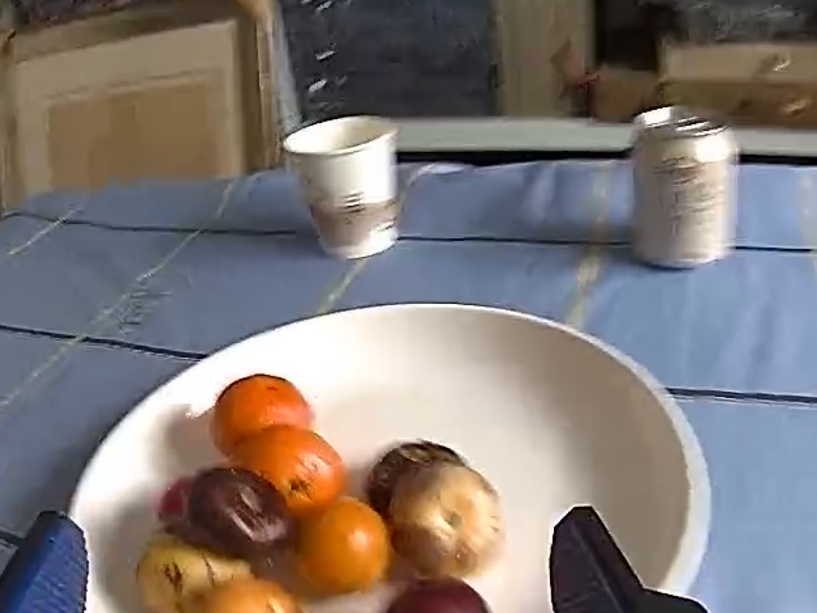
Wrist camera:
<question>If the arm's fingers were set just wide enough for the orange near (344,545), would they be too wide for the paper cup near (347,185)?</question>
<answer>no</answer>
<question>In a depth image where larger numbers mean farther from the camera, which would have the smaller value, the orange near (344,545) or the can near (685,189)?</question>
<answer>the orange</answer>
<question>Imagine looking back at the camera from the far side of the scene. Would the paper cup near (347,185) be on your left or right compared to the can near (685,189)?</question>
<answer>right</answer>
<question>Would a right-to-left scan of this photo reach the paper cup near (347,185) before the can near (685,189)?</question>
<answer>no</answer>
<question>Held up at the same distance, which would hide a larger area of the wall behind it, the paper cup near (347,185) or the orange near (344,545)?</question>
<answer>the paper cup</answer>
